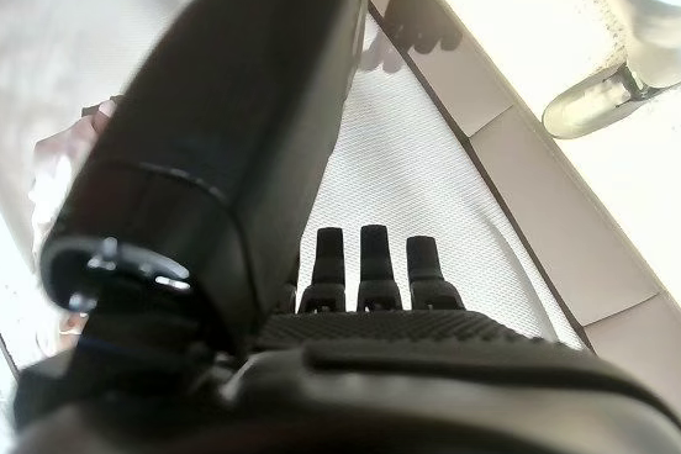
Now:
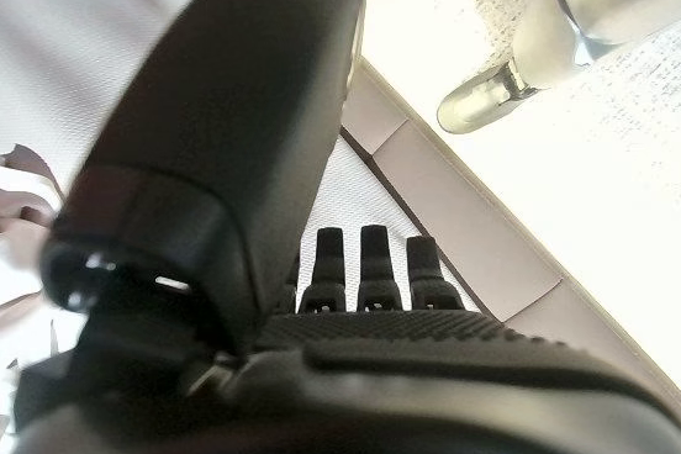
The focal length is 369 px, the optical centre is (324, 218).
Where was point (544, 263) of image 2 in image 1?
[642, 274]
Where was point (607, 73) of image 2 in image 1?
out of view
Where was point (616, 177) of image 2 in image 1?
out of view
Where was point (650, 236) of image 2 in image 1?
out of view
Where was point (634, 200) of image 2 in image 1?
out of view
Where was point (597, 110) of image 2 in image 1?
out of view
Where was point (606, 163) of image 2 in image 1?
out of view
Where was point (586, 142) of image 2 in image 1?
out of view
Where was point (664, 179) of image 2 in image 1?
out of view
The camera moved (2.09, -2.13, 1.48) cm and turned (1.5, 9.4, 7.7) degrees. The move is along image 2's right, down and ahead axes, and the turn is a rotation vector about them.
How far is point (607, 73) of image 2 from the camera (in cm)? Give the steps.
Match in image 1: out of view, so can't triangulate
Estimated depth ≈ 47.8 cm
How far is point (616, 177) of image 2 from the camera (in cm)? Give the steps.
Match in image 1: out of view, so can't triangulate
Estimated depth ≈ 49.1 cm
